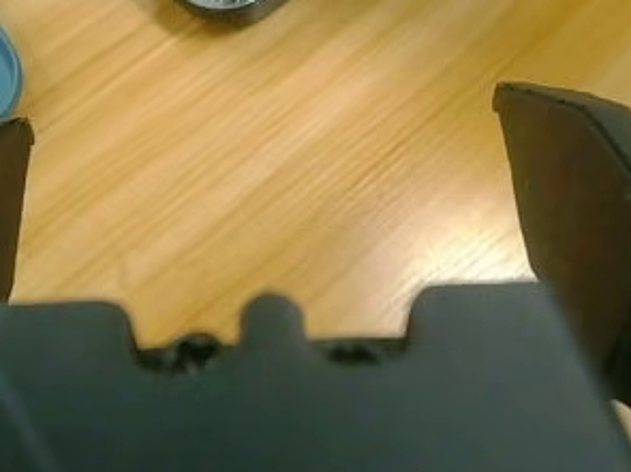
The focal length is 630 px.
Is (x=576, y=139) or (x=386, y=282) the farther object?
(x=386, y=282)

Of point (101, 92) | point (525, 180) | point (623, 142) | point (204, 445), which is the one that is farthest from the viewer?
point (101, 92)

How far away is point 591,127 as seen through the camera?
0.312 feet

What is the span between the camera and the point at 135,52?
1.059ft

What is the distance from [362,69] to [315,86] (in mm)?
28

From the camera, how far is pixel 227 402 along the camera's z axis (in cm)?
5.1

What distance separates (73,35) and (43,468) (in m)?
0.320

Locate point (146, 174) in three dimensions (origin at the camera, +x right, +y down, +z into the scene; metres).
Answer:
(-0.083, -0.030, 0.305)

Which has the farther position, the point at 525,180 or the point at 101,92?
the point at 101,92

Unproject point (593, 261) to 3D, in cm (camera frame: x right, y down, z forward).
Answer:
(3.9, 0.3, 9.5)

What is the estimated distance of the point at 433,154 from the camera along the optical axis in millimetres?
327

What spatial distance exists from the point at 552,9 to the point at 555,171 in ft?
0.972

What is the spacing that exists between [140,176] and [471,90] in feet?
0.587

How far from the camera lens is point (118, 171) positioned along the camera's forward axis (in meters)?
0.304

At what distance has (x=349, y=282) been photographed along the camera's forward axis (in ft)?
0.994

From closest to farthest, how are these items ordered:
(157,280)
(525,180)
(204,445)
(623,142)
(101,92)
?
(204,445) → (623,142) → (525,180) → (157,280) → (101,92)

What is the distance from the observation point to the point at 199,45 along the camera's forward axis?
328mm

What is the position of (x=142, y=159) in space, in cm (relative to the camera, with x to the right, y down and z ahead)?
(-8.6, -3.8, 30.7)

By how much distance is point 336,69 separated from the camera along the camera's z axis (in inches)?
13.14

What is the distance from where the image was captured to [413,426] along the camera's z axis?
0.166 ft

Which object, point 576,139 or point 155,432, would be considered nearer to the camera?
point 155,432

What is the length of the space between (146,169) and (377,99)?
0.125 meters

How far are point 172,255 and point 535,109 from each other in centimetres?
21.5
